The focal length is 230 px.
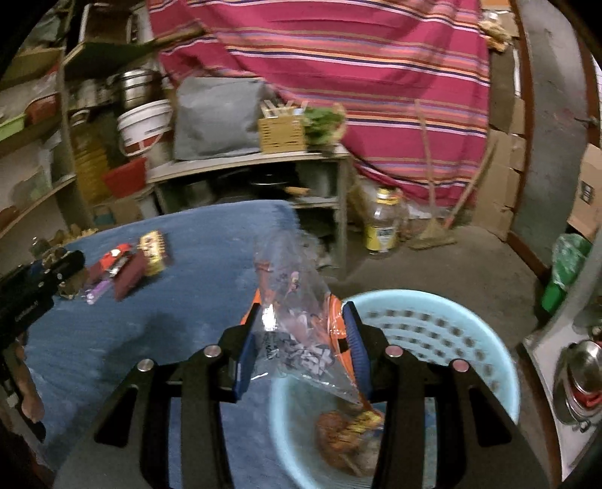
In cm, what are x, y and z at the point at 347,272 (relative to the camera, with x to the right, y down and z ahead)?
(21.0, 11.5, 105.1)

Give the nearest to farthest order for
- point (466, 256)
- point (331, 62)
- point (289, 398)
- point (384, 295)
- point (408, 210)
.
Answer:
point (289, 398), point (384, 295), point (331, 62), point (466, 256), point (408, 210)

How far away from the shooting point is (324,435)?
278 mm

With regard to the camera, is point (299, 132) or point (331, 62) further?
point (331, 62)

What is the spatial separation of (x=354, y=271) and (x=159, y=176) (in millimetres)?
937

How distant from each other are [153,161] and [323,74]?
894mm

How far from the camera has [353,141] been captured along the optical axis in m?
1.07

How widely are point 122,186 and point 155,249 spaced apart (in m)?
0.65

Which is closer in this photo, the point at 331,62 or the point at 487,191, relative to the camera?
the point at 331,62

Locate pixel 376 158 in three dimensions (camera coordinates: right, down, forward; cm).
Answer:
(39.4, -46.6, 111.9)

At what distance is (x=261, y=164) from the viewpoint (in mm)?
882

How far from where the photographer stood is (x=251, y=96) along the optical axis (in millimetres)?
680

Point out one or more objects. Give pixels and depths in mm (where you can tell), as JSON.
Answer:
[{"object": "clear plastic bag", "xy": [297, 331]}, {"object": "blue basket", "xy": [433, 312], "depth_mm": 243}]

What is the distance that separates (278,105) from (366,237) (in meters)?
0.72

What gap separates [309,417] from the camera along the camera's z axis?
22.8 cm

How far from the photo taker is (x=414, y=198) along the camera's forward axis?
3.968 ft

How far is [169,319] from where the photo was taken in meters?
0.24

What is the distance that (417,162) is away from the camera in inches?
43.41
